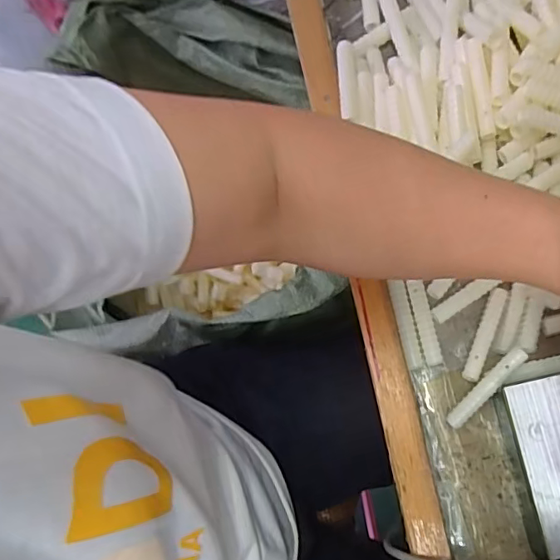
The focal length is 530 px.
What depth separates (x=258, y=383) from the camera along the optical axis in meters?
0.516

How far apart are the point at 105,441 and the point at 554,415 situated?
27.6 cm

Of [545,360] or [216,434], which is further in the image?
[216,434]

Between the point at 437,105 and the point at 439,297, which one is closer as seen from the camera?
the point at 439,297

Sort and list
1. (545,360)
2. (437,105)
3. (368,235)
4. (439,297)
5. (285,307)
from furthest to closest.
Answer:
(285,307)
(437,105)
(439,297)
(545,360)
(368,235)

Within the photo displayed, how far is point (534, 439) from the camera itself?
0.328 meters

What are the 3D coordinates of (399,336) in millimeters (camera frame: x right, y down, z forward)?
(99, 47, 413)

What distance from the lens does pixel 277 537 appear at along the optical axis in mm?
406

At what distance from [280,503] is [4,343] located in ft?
0.935

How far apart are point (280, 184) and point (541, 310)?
251 mm

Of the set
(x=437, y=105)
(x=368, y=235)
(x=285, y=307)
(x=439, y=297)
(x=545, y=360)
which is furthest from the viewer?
(x=285, y=307)

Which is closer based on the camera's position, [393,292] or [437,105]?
[393,292]

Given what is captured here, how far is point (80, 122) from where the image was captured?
0.240 m

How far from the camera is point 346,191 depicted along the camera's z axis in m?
0.272

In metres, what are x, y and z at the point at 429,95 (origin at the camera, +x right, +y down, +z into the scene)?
(0.135, -0.154, 0.463)

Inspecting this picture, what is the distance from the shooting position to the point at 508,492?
1.190 ft

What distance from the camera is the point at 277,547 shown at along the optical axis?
0.403 metres

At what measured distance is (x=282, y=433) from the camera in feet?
1.605

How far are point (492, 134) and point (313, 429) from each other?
0.304 metres

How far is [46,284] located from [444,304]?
0.285 metres

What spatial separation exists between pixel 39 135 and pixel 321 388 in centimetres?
33.8

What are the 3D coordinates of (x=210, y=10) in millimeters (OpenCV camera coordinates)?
(-65, -322, 757)

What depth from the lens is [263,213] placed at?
0.277 m
